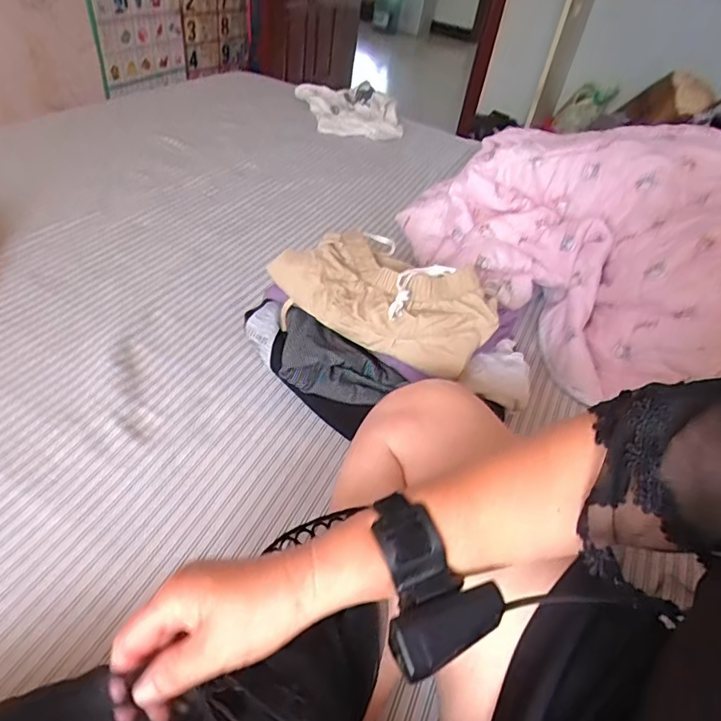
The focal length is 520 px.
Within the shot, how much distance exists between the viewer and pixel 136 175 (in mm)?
1102

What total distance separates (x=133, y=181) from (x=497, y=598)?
108.4 cm

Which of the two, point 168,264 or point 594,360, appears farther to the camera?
point 168,264

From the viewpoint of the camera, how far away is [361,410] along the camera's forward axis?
598 mm

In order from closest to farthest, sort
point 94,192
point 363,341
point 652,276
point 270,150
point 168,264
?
1. point 363,341
2. point 652,276
3. point 168,264
4. point 94,192
5. point 270,150

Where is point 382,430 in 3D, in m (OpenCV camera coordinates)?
(0.019, 0.061, 0.450)

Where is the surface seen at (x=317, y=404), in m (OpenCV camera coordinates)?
(-0.051, 0.053, 0.620)

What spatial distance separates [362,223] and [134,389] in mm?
570

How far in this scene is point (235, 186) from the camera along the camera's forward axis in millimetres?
1105

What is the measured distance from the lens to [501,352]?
0.699 meters

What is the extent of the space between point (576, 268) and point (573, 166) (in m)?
0.172

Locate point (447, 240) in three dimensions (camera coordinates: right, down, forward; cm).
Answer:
(14.6, -20.2, 87.0)

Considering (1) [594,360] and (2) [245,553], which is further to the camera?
(1) [594,360]

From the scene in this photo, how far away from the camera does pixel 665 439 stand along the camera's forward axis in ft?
0.942

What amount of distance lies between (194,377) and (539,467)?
453 mm

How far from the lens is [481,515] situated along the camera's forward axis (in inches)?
12.36

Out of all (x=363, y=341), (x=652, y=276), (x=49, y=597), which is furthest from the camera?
(x=652, y=276)

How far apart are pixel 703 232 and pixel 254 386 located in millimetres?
638

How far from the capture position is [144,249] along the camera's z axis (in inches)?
33.71

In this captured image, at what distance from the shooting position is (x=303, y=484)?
55.8cm

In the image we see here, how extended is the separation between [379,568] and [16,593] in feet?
1.096

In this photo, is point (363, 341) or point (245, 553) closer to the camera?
point (245, 553)

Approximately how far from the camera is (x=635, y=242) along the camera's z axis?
748mm
